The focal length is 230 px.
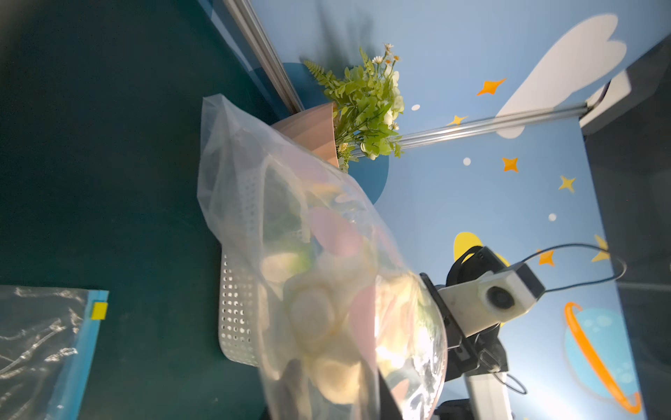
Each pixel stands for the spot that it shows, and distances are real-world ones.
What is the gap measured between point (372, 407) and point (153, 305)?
28.9cm

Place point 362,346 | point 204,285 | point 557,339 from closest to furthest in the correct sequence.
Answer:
1. point 362,346
2. point 204,285
3. point 557,339

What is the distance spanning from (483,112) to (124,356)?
3.178 ft

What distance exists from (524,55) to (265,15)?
583 mm

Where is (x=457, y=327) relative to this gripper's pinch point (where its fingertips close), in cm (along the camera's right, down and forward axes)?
(13.2, 4.7, 14.9)

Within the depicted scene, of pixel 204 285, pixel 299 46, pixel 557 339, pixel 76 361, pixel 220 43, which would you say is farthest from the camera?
pixel 557 339

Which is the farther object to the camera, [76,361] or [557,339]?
[557,339]

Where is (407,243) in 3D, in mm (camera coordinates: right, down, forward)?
(261, 54, 801)

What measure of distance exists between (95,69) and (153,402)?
32.1 centimetres

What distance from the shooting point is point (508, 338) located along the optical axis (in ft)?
2.403

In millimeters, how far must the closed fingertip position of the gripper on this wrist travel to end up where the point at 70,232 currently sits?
245

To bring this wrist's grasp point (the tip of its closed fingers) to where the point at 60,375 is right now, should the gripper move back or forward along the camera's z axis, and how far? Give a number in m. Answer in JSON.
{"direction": "forward", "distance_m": 0.086}

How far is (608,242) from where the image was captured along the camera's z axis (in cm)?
70.2

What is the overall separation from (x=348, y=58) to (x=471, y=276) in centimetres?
46.6

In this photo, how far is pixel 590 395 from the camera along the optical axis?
0.685m

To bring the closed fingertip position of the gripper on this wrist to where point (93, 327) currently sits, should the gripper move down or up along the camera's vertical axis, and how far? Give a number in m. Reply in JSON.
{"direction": "down", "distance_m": 0.031}

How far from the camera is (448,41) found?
491 mm

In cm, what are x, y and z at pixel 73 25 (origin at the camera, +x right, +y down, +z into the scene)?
(-23.3, -17.1, 21.3)

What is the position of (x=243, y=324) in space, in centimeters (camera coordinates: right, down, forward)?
(-12.4, 12.9, 33.1)

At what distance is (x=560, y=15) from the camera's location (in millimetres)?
465

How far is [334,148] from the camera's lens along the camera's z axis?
1.550 feet

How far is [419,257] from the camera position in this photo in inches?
31.11

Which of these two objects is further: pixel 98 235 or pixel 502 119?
pixel 502 119

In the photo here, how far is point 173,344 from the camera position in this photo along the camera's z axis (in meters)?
0.280

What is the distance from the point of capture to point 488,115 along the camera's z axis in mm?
759

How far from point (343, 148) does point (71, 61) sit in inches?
17.62

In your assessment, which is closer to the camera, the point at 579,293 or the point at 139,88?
the point at 139,88
